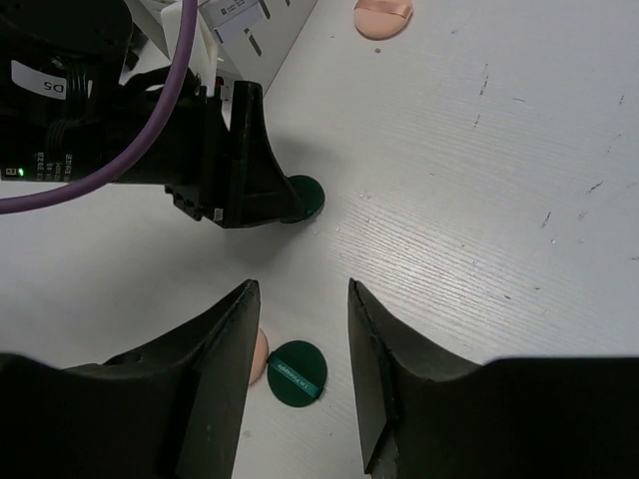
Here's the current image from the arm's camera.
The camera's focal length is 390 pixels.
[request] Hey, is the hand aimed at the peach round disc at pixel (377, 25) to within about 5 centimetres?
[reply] nope
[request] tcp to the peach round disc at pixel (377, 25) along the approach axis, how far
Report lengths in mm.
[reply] 340 millimetres
